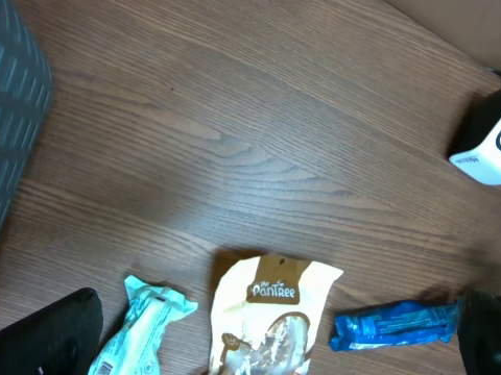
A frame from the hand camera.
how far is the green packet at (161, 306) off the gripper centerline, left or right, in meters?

Left: 0.116 meters.

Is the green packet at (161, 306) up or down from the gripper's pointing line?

Down.

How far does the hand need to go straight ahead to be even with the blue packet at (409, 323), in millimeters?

Roughly 251 millimeters.

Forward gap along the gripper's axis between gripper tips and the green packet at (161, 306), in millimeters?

Roughly 184 millimeters.

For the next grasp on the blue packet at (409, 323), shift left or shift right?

Right.

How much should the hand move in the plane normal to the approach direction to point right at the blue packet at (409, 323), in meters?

Right: 0.178 meters, then down: 0.284 meters.

